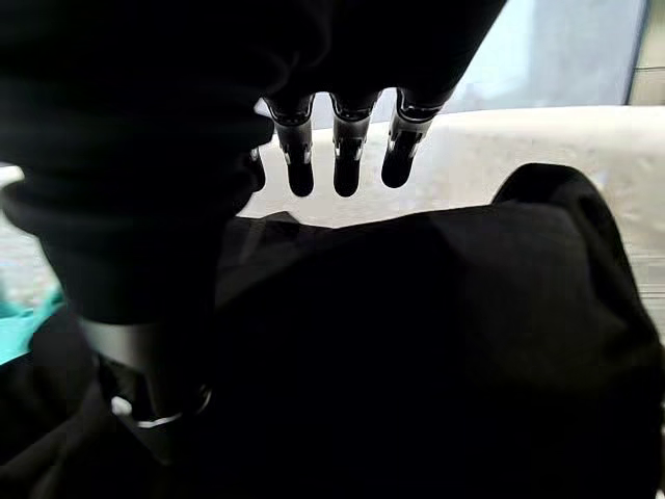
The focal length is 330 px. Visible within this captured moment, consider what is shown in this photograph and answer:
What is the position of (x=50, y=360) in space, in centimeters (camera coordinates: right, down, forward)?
(-13.3, 4.8, 16.5)

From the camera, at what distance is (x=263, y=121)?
0.218ft

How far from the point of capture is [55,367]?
0.533 feet

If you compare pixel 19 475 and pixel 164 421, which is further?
pixel 19 475

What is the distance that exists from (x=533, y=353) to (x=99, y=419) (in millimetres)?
172

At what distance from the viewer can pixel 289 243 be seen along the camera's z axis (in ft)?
0.583

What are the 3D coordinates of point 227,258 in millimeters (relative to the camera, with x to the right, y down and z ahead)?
(-50, -3, 182)

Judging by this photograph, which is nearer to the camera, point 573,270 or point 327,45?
point 327,45

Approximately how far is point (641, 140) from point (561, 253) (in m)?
0.067

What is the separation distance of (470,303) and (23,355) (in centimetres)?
22.8

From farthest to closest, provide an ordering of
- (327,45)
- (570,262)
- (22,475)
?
(570,262)
(22,475)
(327,45)

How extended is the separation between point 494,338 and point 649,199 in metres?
0.119

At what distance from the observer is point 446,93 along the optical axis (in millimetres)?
99

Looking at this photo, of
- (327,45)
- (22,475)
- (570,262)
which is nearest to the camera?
(327,45)

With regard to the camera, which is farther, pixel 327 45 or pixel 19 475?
pixel 19 475

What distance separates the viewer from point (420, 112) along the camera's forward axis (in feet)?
0.373

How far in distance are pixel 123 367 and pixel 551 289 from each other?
0.557 feet

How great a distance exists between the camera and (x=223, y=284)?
0.157 meters

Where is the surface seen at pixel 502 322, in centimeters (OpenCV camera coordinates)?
(8.0, 2.5, 14.1)

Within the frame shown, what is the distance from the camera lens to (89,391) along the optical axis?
132mm

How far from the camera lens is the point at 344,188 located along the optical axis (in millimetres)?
166

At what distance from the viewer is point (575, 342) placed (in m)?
0.135

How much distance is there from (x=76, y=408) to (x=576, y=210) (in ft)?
0.887
